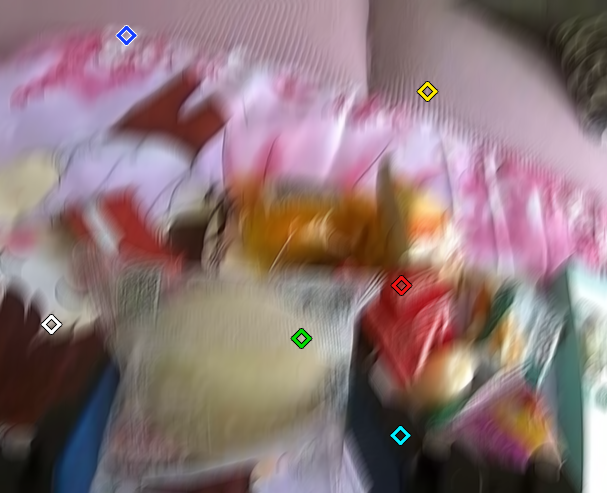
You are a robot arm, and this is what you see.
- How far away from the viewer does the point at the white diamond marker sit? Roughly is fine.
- 19 cm
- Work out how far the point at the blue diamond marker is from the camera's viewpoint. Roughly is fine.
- 38 cm
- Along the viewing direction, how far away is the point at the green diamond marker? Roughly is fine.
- 10 cm
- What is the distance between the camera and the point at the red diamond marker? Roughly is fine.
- 22 cm
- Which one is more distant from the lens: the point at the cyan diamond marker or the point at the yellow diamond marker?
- the point at the yellow diamond marker
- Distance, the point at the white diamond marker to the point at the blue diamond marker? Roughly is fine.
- 34 cm
